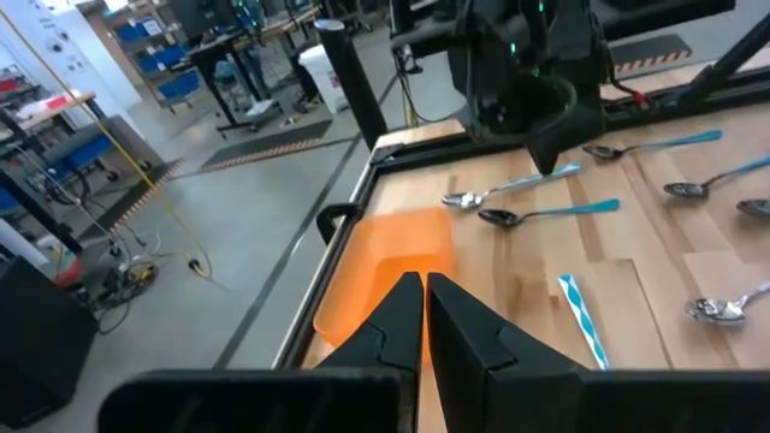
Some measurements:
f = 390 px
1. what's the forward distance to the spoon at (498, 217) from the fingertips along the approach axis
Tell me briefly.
Something like 39.5 cm.
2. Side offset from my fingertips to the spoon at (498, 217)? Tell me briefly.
13.5 cm right or so.
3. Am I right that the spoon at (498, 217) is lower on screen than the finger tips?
No.
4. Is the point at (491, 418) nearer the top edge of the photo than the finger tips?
No.
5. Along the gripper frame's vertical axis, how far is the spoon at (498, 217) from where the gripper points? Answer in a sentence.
Shift 11.8 cm down.
